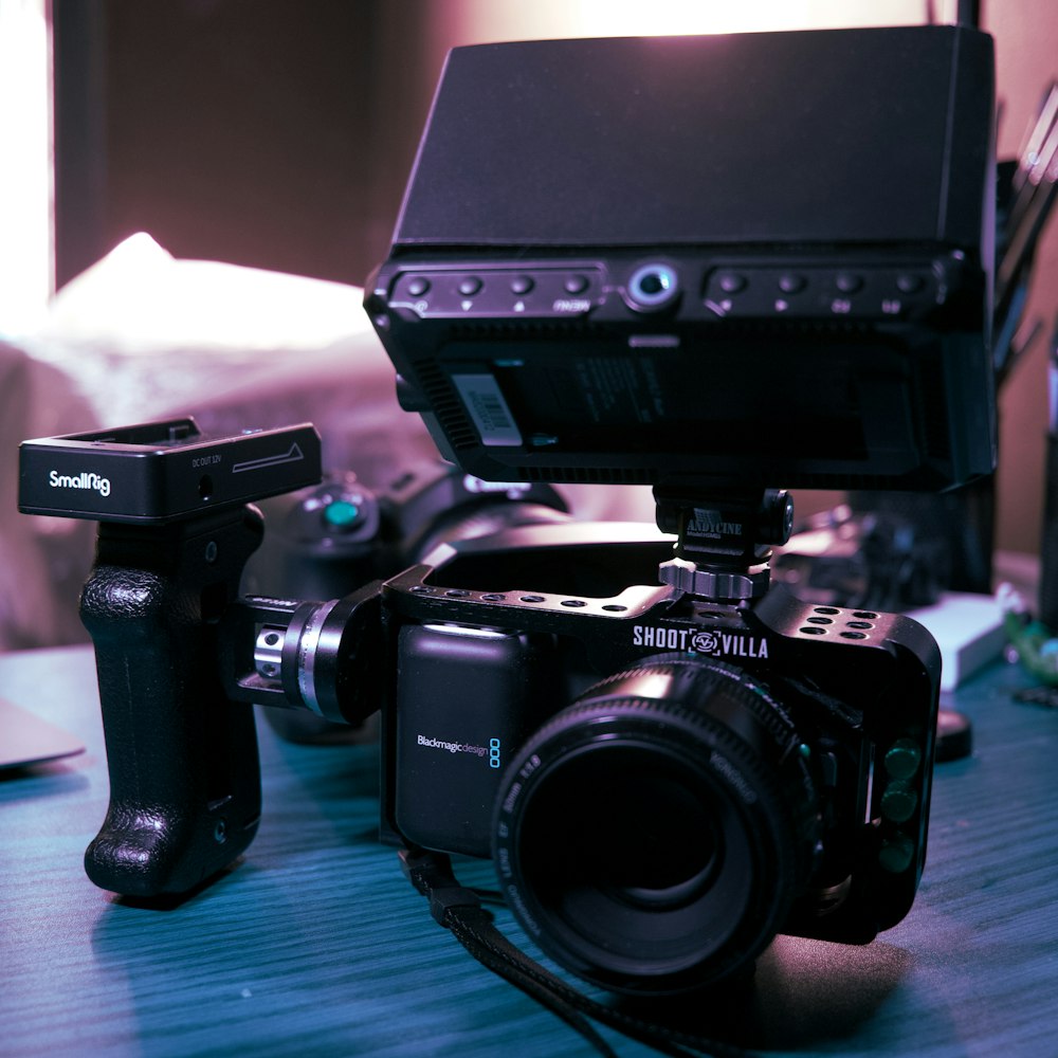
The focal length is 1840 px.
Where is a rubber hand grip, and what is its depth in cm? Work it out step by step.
Pixel: (169, 704)
Opposite edges: (169, 526), (169, 891)
Size in pixels = 891 − 526 = 365 px
True size ≈ 9.3 cm
Depth = focal length × true size / size in pixels = 1840 × 9.3 / 365 = 46.9 cm
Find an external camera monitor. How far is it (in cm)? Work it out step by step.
Pixel: (705, 259)
Opposite edges: (370, 280), (988, 247)
Size in pixels = √((988 − 370)² + (280 − 247)²) = 619 px
True size ≈ 13.7 cm
Depth = focal length × true size / size in pixels = 1840 × 13.7 / 619 = 40.7 cm
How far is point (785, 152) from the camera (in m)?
0.40
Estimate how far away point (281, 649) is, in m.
0.47
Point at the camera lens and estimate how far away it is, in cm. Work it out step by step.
Pixel: (658, 826)
Opposite edges: (569, 966), (750, 677)
Size in pixels = √((750 − 569)² + (966 − 677)²) = 341 px
True size ≈ 7.6 cm
Depth = focal length × true size / size in pixels = 1840 × 7.6 / 341 = 41.0 cm
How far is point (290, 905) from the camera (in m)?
0.47
